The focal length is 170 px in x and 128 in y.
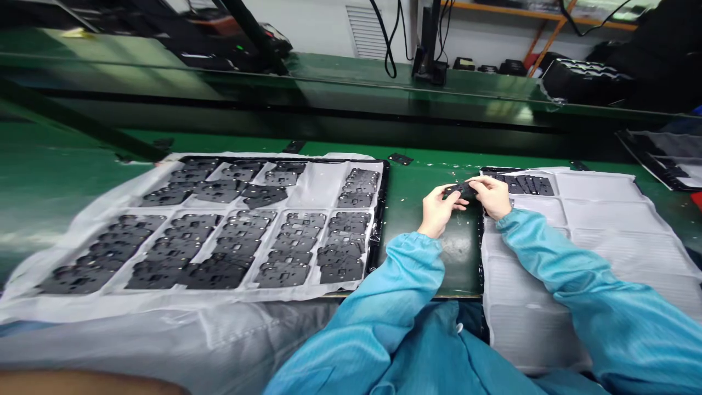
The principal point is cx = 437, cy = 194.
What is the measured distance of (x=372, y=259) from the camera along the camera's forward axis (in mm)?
326

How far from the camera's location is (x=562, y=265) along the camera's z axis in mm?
288

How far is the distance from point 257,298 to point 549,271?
18.90 inches

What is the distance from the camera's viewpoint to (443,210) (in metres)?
0.323

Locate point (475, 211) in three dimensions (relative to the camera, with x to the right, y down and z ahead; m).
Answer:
(0.093, 0.055, 0.423)

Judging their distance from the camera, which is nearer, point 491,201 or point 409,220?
point 491,201

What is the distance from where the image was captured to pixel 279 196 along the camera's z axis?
385mm

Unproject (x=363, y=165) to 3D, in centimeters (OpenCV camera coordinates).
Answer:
(-19.7, -10.4, 46.0)

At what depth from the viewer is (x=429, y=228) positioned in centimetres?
31.4

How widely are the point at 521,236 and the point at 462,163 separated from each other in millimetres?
326

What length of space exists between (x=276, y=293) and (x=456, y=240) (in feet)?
1.089

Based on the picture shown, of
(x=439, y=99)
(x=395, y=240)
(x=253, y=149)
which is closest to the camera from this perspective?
(x=395, y=240)

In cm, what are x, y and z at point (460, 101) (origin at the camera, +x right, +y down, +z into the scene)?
(12.1, -66.7, 92.4)

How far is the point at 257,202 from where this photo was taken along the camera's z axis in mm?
368

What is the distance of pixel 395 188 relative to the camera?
1.464ft

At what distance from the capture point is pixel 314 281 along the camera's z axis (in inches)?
11.77

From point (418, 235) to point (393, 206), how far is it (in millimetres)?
147

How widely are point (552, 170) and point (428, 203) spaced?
0.356 meters

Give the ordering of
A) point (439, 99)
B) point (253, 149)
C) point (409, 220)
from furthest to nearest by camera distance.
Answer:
1. point (439, 99)
2. point (253, 149)
3. point (409, 220)

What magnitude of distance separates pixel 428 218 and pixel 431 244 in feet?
0.203

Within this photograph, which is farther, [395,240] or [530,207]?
[530,207]

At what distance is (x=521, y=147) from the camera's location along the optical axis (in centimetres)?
111.6
